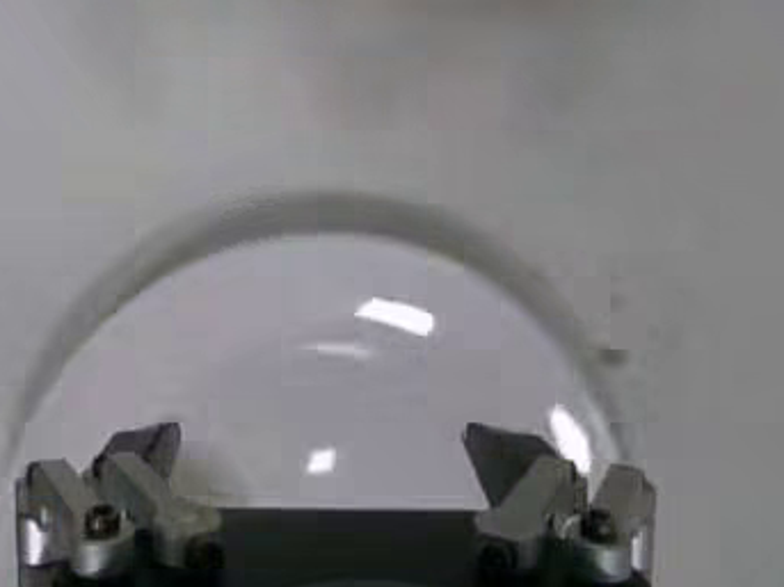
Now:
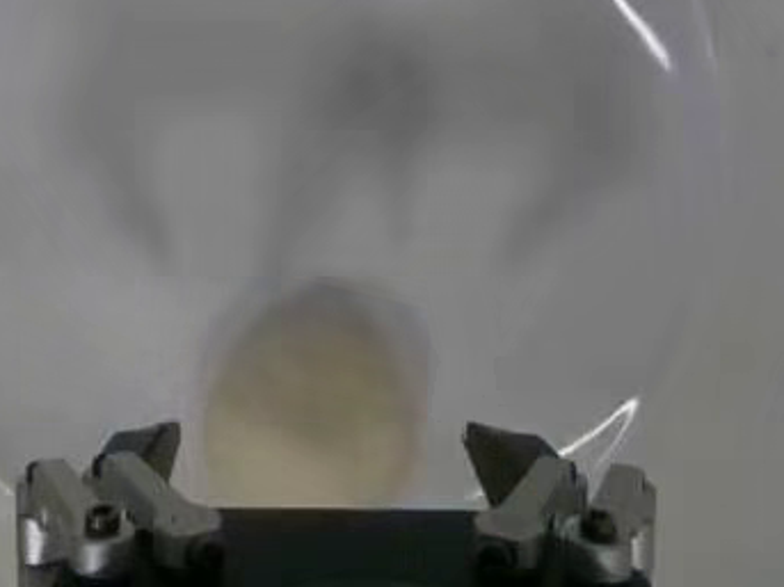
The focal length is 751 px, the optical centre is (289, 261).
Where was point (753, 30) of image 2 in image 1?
[678, 389]
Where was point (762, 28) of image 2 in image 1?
[685, 386]
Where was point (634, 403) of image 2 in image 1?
out of view
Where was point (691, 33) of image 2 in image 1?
[629, 397]
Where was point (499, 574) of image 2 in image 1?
on the gripper
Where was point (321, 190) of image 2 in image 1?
hidden
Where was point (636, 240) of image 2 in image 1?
hidden
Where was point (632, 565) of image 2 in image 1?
on the gripper
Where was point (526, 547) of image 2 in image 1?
on the gripper
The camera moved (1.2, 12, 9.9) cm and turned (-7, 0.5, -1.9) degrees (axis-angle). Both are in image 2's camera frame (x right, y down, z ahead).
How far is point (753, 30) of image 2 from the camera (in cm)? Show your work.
In image 1: (678, 389)
Lens distortion: small
Without the rotation = (678, 389) rotated by (7, -0.5, 1.9) degrees = (661, 308)
Shift in y = 308 - 30 = 278 px
Pixels from centre = 308 - 261 = 47 px
Depth = (focal length * move down - pixels from centre * move ahead) / shift = (751 * 12 - 47 * 9.9) / 278 = (9012 - 465.3) / 278 = 8546.7 / 278 = 30.7 cm
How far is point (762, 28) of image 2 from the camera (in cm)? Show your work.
In image 1: (685, 386)
Lens distortion: small
Without the rotation = (685, 386) rotated by (7, -0.5, 1.9) degrees = (669, 305)
Shift in y = 305 - 28 = 277 px
Pixels from centre = 305 - 261 = 44 px
Depth = (focal length * move down - pixels from centre * move ahead) / shift = (751 * 12 - 44 * 9.9) / 277 = (9012 - 435.6) / 277 = 8576.4 / 277 = 31.0 cm
